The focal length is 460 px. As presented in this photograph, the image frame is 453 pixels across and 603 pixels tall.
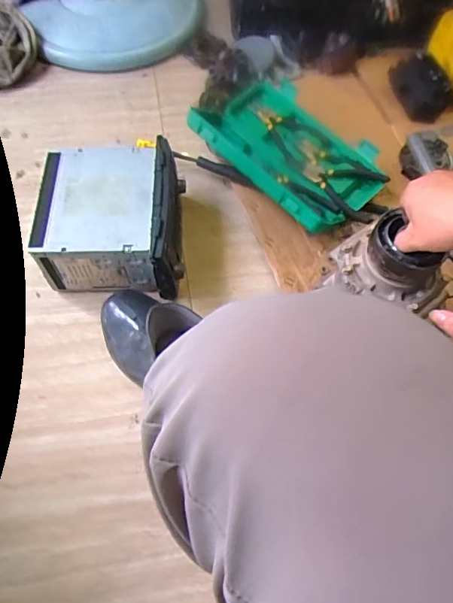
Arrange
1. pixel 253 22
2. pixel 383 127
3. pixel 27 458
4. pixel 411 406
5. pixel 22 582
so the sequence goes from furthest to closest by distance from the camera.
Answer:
pixel 253 22
pixel 383 127
pixel 27 458
pixel 22 582
pixel 411 406

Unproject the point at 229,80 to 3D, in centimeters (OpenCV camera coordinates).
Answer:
(0.5, -40.9, 84.8)

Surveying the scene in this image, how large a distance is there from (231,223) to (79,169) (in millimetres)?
247

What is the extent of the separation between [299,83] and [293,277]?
48.2cm

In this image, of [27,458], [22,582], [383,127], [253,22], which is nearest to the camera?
[22,582]

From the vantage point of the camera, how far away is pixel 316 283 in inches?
28.37

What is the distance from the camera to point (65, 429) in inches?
23.34

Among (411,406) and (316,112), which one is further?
(316,112)

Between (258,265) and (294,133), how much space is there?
0.817ft

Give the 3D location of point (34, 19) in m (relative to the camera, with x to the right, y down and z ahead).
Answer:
(-0.372, -0.546, 0.887)

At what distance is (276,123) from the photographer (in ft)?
2.620

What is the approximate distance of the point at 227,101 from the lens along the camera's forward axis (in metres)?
0.814

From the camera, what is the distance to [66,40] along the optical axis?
887mm

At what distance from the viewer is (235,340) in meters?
0.135

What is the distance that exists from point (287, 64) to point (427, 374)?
0.976 meters

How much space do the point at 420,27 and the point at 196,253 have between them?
32.06 inches

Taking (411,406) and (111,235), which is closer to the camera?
(411,406)

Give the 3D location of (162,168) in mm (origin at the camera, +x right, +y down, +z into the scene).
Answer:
(-91, -189, 647)

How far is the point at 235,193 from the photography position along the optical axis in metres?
0.787

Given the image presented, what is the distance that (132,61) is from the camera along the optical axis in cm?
92.3

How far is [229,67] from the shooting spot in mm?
860

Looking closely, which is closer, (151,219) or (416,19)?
(151,219)

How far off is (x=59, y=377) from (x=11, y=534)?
0.630 feet
